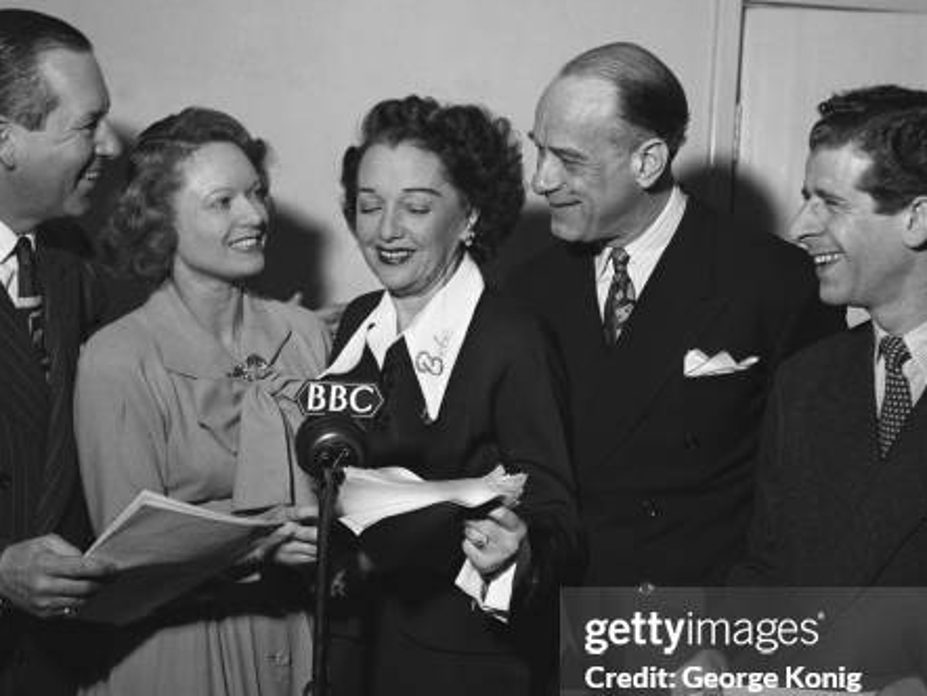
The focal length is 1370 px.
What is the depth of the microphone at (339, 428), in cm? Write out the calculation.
Edge pixels: (317, 378), (317, 478)
Actual size across the view ≈ 13.6 cm
Apparent size = 478 - 378 = 100 px
Distance from the camera = focal length × actual size / apparent size = 1370 × 13.6 / 100 = 186.3 cm
